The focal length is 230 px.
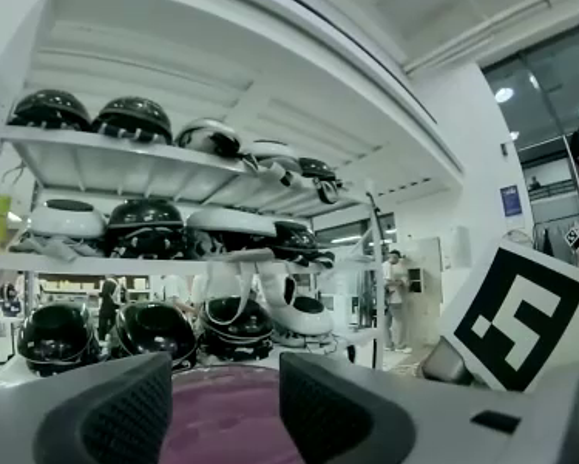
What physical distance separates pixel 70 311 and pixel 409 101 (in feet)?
10.103

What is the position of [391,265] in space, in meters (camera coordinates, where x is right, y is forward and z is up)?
(1.907, 4.363, -0.600)

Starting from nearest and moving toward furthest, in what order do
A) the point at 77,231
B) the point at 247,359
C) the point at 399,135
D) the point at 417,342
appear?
1. the point at 77,231
2. the point at 247,359
3. the point at 399,135
4. the point at 417,342

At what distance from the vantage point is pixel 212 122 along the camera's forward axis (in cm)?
90.0

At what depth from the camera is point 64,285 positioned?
339.6 centimetres

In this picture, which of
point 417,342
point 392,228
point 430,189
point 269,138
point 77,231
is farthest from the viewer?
point 392,228

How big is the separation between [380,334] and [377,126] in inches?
68.63

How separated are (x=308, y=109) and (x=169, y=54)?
1336mm

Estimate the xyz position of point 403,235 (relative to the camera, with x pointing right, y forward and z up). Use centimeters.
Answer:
(222.5, 454.5, -6.7)

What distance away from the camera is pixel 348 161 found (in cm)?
336.2

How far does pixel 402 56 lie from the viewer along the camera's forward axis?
3949mm

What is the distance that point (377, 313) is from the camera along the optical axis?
1.508 meters

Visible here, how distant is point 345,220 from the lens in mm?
5840

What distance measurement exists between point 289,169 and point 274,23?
0.970m

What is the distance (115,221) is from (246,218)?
1.586 ft

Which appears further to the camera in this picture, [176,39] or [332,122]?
[332,122]

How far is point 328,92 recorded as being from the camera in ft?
5.260

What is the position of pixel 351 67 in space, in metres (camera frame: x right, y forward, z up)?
(0.540, 1.664, 1.272)

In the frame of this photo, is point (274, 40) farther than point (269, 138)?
No

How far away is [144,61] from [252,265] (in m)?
1.650

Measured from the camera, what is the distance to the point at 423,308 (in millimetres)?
3764

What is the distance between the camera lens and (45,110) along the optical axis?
0.433 meters

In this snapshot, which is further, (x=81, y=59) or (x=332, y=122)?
(x=332, y=122)
